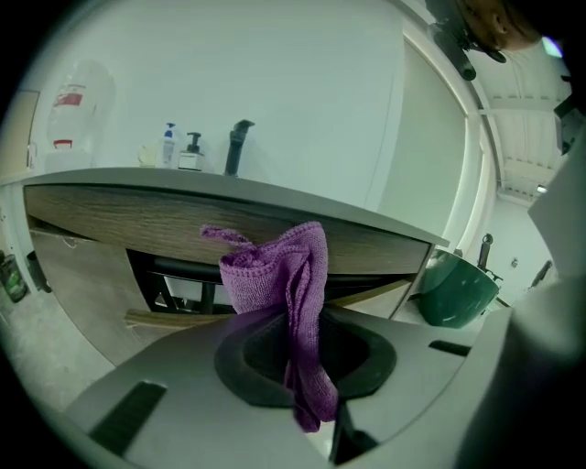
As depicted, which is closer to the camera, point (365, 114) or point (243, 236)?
point (243, 236)

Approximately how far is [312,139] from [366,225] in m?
0.540

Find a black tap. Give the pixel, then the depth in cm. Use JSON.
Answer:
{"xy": [236, 147], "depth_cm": 38.3}

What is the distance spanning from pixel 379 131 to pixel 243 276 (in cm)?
83.4

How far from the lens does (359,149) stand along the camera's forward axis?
55.4 centimetres

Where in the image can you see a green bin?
[458, 289]

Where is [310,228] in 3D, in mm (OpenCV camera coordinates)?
(10, -4, 98)

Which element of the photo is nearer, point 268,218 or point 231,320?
point 231,320

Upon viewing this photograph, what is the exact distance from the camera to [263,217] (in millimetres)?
99

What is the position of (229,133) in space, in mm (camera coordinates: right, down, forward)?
(-257, -384, 424)

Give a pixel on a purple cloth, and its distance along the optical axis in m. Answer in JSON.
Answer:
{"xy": [279, 274], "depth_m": 0.095}

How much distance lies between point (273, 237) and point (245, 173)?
495mm

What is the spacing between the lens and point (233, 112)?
396 millimetres

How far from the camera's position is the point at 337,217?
110mm

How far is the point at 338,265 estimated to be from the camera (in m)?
0.126

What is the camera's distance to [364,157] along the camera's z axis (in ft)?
1.875

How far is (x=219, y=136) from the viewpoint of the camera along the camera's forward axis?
42.0cm

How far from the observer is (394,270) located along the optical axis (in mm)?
160

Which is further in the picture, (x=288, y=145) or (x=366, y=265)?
(x=288, y=145)

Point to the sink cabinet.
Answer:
(156, 220)

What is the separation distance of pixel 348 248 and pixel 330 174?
540 mm
